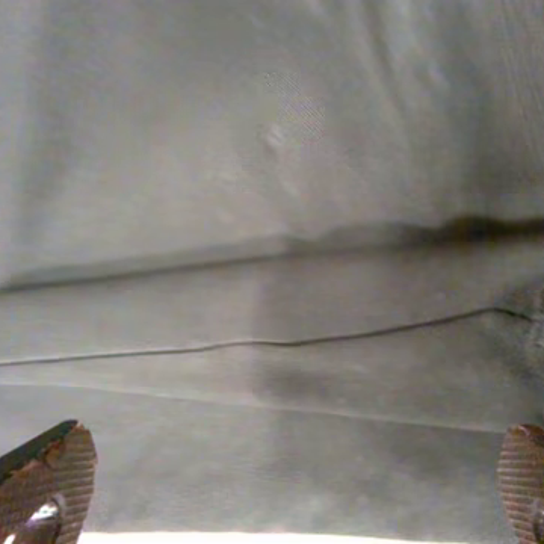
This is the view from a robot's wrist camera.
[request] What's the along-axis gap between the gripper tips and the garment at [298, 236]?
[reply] 0.09 meters
